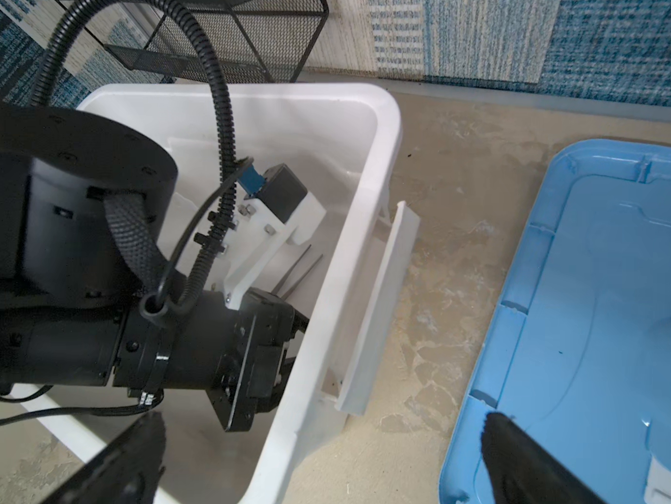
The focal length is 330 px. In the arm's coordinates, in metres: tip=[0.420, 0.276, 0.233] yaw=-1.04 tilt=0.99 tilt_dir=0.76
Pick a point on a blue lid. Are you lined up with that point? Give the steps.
Blue lid: pixel (636, 373)
Spot straight below the gripper: (405, 434)
Gap right in the picture ~ 0.168 m
Gap up in the picture ~ 0.035 m
Picture right, in the arm's axes = (cos(yaw), sin(yaw)) = (cos(-1.04), sin(-1.04)) = (0.506, -0.862)
Picture up, in the arm's axes = (-sin(yaw), cos(yaw)) = (0.862, 0.506)
Move = gap right * picture right + gap up * picture up = 0.168 * (0.506, -0.862) + 0.035 * (0.862, 0.506) = (0.115, -0.127) m
Goal = tip + move = (0.420, 0.276) + (0.115, -0.127) = (0.535, 0.149) m
Distance to move = sqrt(0.115**2 + (-0.127)**2) = 0.171 m
Lined up (within 0.02 m)? 0.171 >= 0.02, so no
